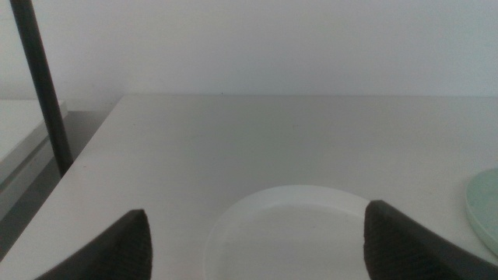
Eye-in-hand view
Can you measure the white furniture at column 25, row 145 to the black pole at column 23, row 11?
20.4 cm
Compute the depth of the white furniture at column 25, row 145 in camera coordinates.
48.0 cm
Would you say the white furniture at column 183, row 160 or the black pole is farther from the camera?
the white furniture
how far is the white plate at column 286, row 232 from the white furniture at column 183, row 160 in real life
17.6 cm
